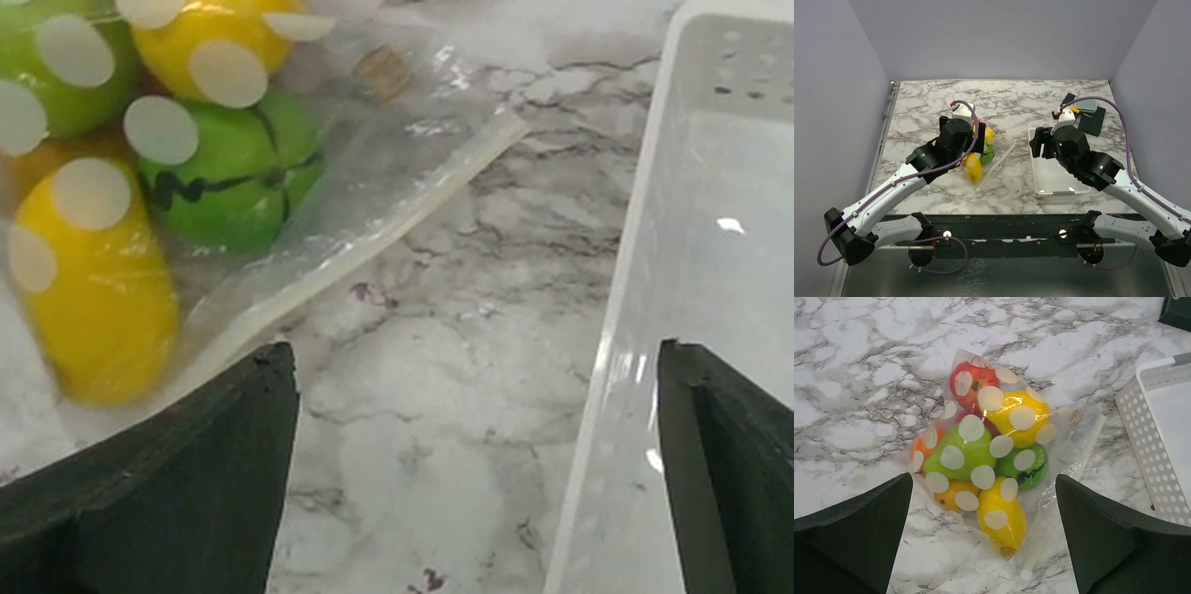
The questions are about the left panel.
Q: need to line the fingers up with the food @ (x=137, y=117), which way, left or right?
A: Left
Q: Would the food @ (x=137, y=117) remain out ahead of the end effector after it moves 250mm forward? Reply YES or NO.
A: NO
